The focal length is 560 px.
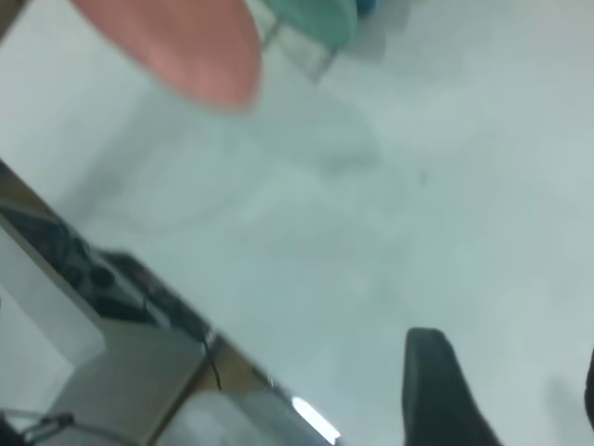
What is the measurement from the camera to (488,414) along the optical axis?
0.45 metres

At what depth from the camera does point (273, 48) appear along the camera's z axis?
639 mm

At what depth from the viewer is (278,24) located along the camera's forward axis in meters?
0.64

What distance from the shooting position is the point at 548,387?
43.7 centimetres

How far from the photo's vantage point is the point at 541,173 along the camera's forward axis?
18.92 inches

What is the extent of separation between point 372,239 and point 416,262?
0.05 metres

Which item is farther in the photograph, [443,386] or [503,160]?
[503,160]

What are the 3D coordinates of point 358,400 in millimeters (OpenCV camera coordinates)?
(58, 150, 495)

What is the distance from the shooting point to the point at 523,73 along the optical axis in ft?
1.67

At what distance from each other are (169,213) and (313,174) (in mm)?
177

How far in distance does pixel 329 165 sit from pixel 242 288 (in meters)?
0.15

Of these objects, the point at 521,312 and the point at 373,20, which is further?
the point at 373,20

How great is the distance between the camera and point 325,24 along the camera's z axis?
578 millimetres

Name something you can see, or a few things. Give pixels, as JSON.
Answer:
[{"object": "pink plate", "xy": [177, 38]}, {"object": "floor", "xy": [112, 353]}]

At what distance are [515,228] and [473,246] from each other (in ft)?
0.12

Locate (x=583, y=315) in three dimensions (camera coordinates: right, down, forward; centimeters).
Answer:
(22.5, 6.8, 44.0)

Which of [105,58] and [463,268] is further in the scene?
[105,58]

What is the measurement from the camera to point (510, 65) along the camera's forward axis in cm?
51.6
